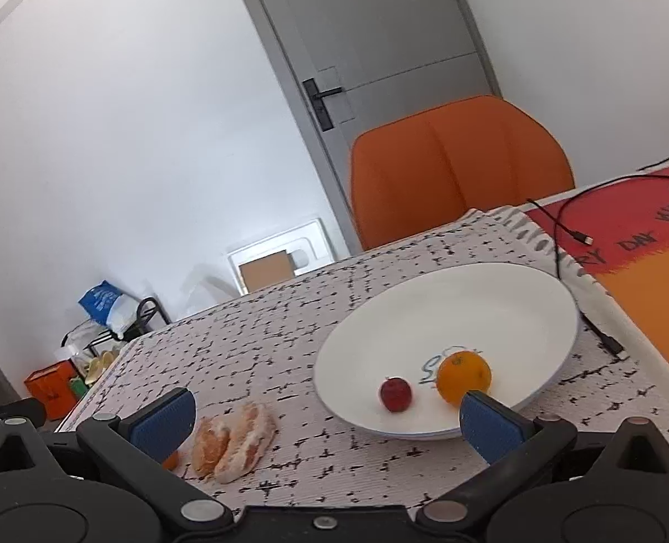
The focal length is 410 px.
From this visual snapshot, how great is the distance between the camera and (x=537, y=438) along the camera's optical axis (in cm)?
7.6

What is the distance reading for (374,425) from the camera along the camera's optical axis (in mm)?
248

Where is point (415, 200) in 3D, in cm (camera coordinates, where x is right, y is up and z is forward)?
(16.2, 14.4, 81.5)

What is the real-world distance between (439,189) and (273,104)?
1103mm

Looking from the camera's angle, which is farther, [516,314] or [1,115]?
[1,115]

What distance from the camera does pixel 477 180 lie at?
2.732ft

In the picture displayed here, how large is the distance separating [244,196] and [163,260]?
0.54m

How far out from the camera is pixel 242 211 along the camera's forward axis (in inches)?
72.75

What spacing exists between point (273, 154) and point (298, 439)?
5.245 ft

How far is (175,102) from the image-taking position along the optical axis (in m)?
1.66

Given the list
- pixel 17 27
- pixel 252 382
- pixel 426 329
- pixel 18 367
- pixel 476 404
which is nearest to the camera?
pixel 476 404

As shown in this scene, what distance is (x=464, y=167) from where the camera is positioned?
0.84 m

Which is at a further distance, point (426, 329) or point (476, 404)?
point (426, 329)

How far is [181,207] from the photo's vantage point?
6.062ft

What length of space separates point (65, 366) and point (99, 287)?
0.59 meters

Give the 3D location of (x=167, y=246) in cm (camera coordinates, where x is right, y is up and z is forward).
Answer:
(-81.8, 12.8, 192.1)

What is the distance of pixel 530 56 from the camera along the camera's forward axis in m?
1.19

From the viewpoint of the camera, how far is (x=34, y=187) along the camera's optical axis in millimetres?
1782

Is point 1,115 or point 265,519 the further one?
point 1,115

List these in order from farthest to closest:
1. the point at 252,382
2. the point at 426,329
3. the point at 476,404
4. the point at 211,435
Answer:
the point at 252,382 → the point at 426,329 → the point at 211,435 → the point at 476,404

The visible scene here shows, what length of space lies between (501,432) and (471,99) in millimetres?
899

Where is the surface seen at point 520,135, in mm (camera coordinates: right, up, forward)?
(391, 290, 780)

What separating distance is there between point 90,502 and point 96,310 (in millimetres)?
2088
